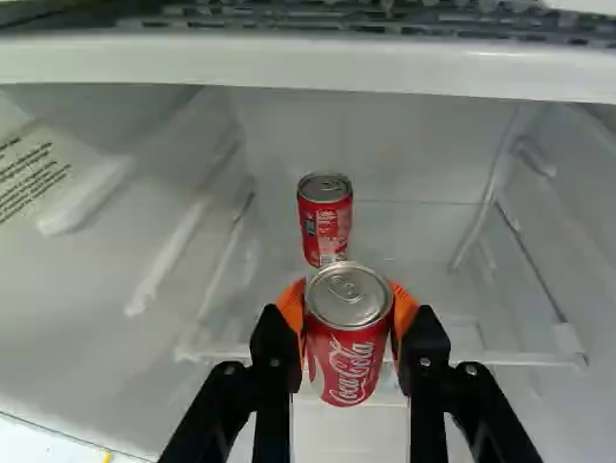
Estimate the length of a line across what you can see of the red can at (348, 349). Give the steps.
True span ≈ 9.1 cm
Edges: (348, 261), (348, 405)
Span in the image = 405 − 261 = 144 px
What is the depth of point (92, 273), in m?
0.17
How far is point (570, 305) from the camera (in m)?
0.29
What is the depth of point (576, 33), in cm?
9.7
